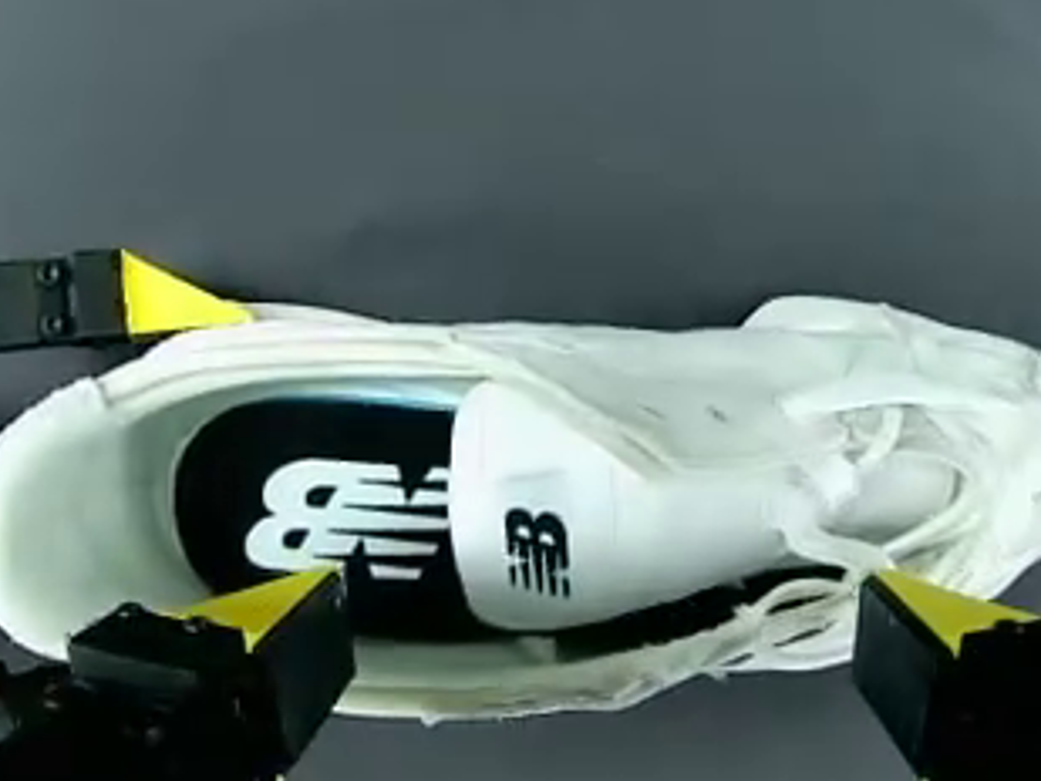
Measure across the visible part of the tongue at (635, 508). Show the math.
Physical size ≈ 5.9 cm
Edges: (453, 508), (769, 508)
Size in pixels = 769 - 453 = 316 px
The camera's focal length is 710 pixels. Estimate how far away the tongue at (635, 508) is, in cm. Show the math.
Depth = focal length · physical size / size in pixels = 710 · 5.9 / 316 = 13.3 cm
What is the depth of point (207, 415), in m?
0.15
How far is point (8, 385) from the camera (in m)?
0.18
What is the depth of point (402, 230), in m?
0.20
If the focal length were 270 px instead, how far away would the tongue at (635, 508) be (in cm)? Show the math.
Depth = focal length · physical size / size in pixels = 270 · 5.9 / 316 = 5.0 cm
